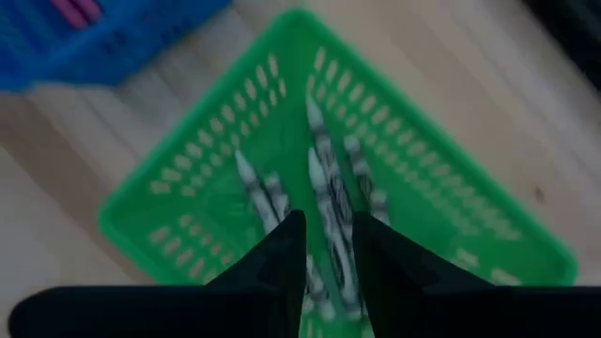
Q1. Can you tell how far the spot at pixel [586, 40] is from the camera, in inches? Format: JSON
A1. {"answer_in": 6.6}

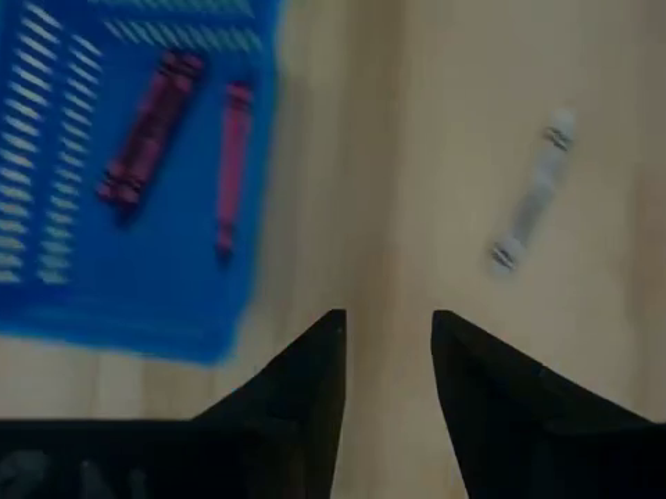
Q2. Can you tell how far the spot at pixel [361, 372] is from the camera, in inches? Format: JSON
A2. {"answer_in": 8.3}

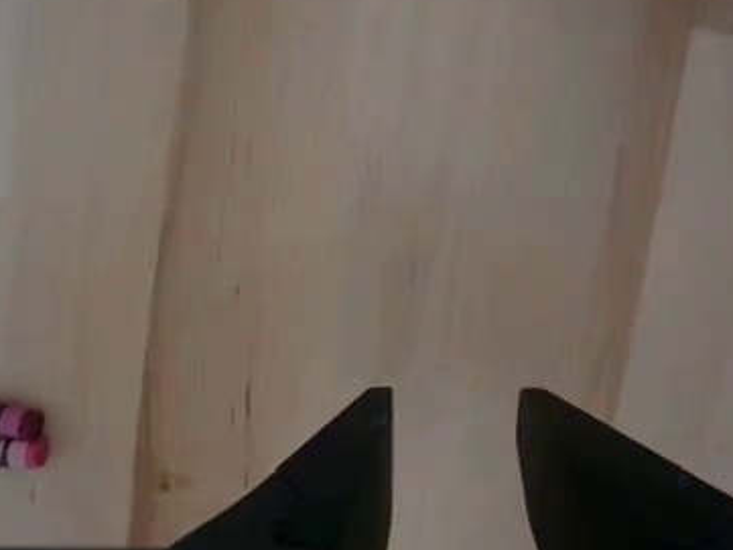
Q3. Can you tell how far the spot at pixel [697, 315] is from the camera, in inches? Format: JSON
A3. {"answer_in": 7.3}

